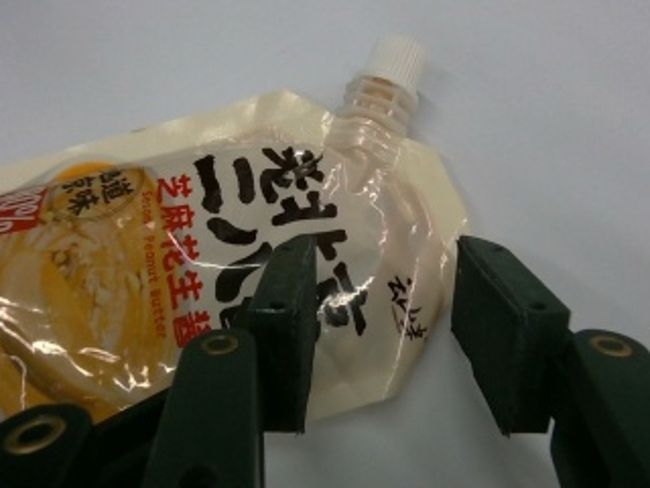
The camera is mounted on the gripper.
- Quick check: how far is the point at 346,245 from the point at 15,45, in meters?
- Looks like 0.152m.
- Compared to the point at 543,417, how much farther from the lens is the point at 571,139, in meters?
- Around 0.058m, I think.
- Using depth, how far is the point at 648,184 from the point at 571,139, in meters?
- About 0.025m.
